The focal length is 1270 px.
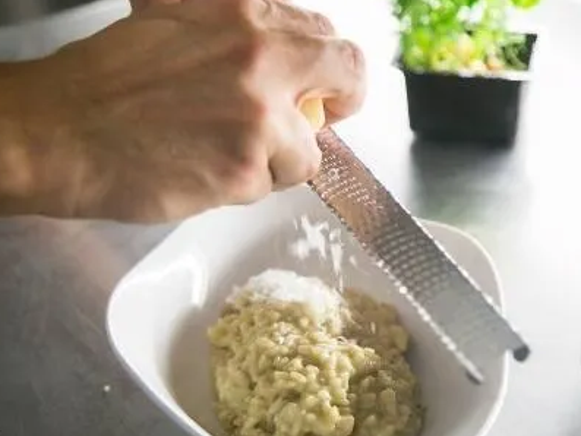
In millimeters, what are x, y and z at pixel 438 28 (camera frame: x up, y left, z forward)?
(134, -104, 897)

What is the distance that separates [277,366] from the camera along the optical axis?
2.29 feet

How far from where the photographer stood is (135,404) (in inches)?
30.2

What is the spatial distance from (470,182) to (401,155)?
0.06 meters

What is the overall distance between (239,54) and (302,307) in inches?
6.5

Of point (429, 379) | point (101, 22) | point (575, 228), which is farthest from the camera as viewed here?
point (101, 22)

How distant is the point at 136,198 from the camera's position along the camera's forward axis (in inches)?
25.6

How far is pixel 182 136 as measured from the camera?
0.64 metres

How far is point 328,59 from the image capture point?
0.67m

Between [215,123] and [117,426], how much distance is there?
22cm

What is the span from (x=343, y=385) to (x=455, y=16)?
1.05ft

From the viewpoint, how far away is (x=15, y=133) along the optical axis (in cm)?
62

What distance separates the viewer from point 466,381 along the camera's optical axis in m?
0.70

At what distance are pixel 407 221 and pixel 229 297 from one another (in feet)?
0.49

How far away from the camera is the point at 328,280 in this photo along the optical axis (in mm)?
818

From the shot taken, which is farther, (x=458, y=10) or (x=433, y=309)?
(x=458, y=10)

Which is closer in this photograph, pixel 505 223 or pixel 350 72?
pixel 350 72

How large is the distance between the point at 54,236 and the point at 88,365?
14 cm

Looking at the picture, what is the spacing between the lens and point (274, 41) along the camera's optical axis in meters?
0.66

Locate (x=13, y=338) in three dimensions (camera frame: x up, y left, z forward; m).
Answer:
(-0.08, 0.18, 0.82)

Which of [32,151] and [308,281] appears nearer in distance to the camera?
[32,151]

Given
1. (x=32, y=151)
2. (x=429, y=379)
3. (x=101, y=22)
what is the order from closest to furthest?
(x=32, y=151) → (x=429, y=379) → (x=101, y=22)

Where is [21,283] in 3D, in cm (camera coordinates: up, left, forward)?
(-4, 18, 87)
